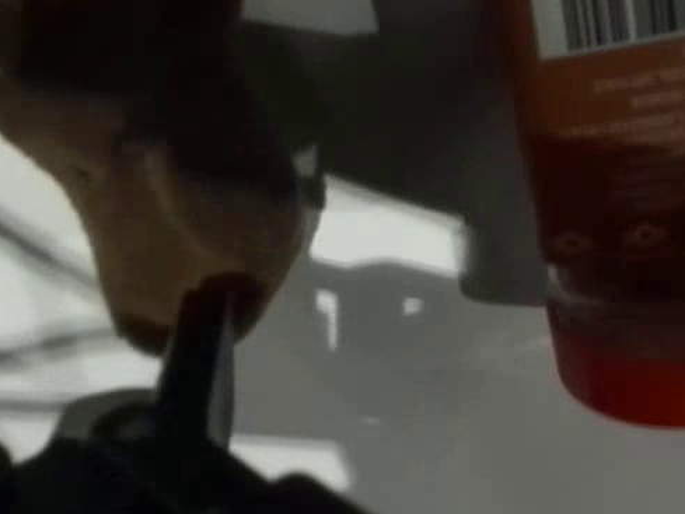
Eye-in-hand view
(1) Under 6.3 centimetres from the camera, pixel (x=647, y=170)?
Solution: No
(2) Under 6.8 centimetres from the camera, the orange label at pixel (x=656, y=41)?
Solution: No
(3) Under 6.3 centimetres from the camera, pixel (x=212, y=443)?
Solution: No
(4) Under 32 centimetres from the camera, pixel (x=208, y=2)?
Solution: Yes
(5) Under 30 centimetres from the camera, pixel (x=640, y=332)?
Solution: Yes
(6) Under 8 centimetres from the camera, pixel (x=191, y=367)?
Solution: No
